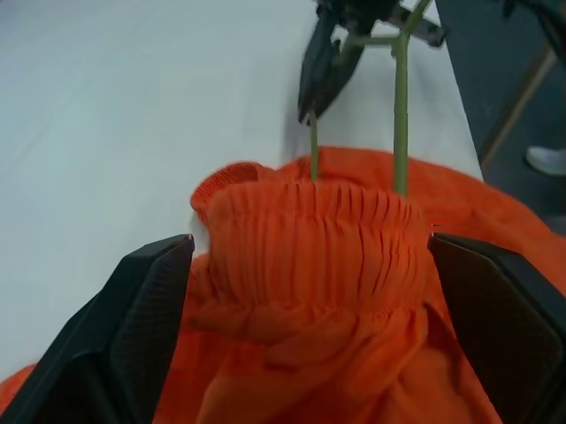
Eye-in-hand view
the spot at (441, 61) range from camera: 35.9 cm.
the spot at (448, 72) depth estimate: 34.6 cm.
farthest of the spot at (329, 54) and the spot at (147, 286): The spot at (329, 54).
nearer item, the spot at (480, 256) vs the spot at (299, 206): The spot at (480, 256).
